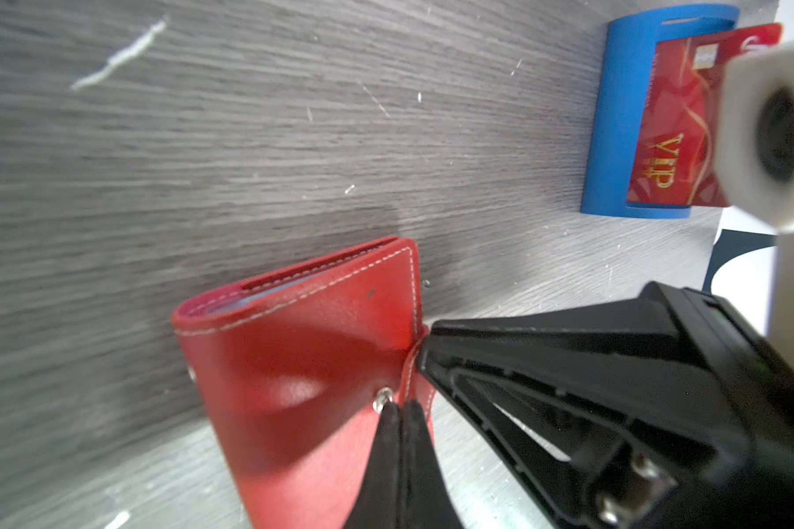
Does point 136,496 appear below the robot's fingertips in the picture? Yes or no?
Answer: yes
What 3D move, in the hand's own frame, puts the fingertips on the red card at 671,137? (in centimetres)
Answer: right by 15.9; up by 6.9; forward by 11.6
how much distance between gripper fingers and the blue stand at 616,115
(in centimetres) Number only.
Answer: 20.0
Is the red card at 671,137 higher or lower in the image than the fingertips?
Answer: higher
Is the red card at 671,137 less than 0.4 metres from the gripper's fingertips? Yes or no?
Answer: yes
